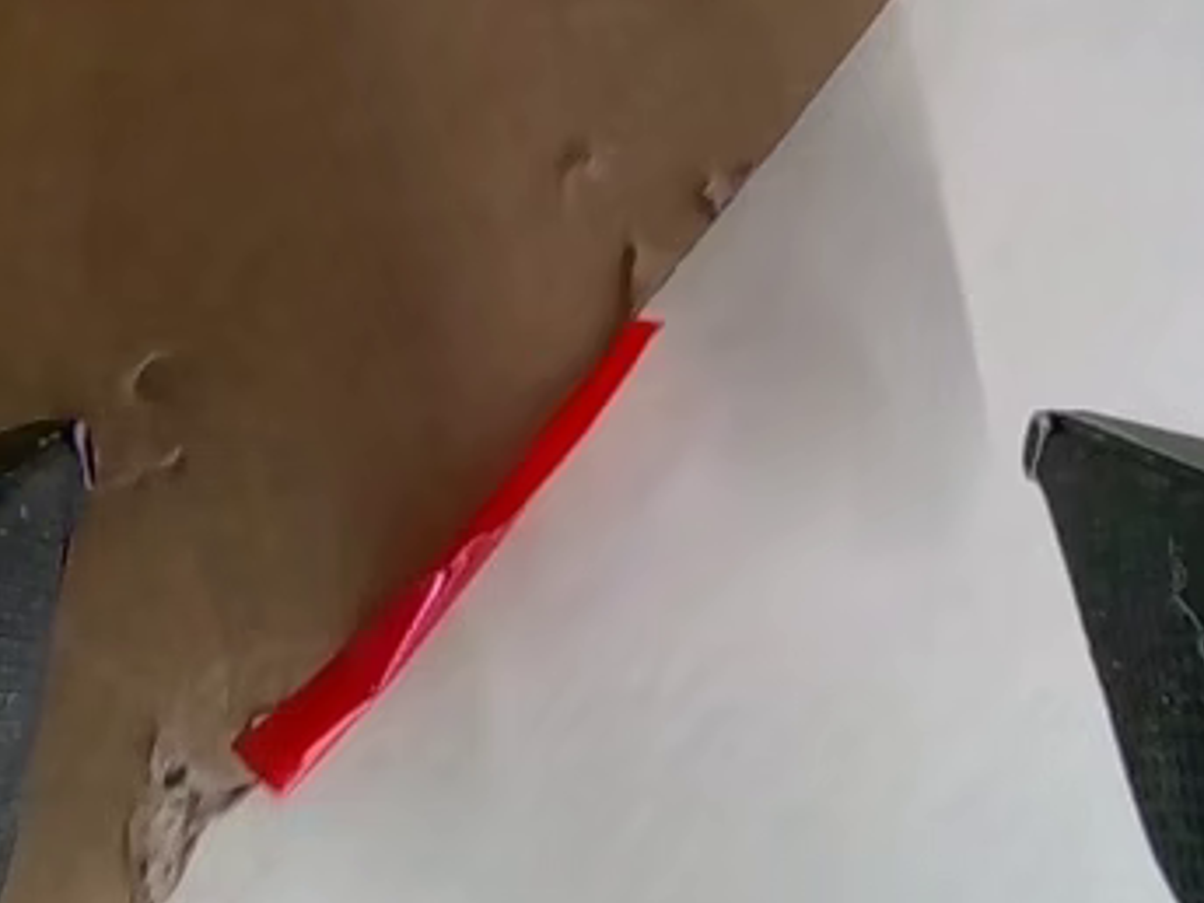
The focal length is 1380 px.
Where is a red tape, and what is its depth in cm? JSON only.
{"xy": [281, 743], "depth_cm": 10.6}
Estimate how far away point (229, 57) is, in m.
0.117
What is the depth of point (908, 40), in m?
0.125
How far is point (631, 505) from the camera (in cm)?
11.4
